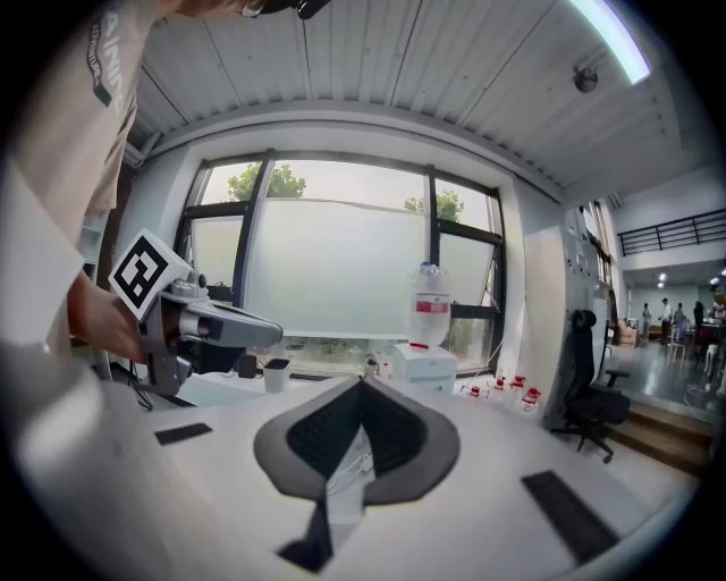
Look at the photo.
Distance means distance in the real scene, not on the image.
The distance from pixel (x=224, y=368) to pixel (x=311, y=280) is 1.3 m.
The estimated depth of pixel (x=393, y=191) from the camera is 1.5 m.
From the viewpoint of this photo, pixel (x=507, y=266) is 1.5 m away.
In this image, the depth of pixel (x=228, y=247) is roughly 1.4 m.
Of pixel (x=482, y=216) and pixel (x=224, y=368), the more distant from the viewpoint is pixel (x=482, y=216).
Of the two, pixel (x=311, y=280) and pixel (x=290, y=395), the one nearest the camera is pixel (x=290, y=395).
